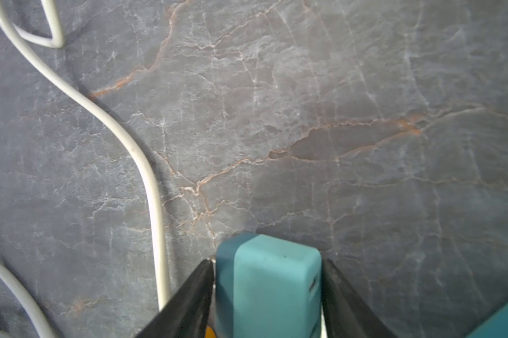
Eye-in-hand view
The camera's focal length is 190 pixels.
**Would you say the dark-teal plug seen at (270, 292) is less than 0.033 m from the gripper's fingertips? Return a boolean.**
true

